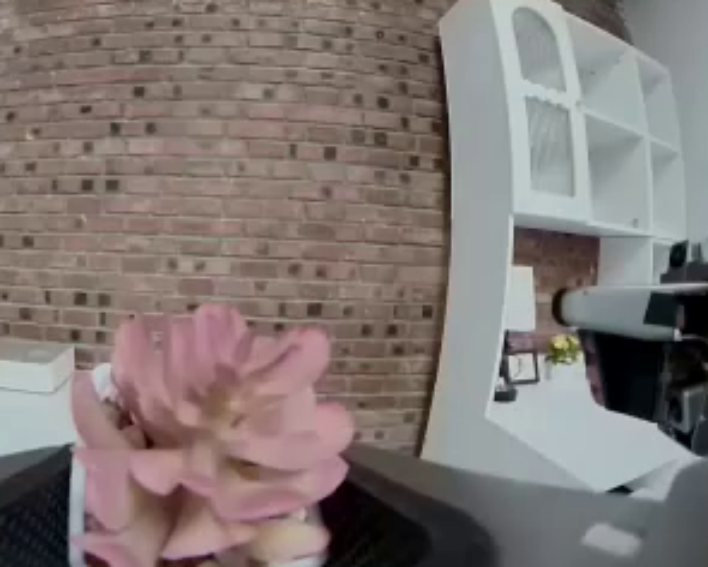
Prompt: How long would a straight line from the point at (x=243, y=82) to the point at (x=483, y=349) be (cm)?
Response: 102.1 cm

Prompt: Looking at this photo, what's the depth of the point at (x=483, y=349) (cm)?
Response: 104.4 cm

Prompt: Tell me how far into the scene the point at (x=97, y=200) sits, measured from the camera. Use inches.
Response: 33.0 in

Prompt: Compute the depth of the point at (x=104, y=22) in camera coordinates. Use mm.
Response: 788 mm

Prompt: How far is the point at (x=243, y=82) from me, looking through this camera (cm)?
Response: 97.7 cm

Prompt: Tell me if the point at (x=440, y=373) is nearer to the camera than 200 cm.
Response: yes

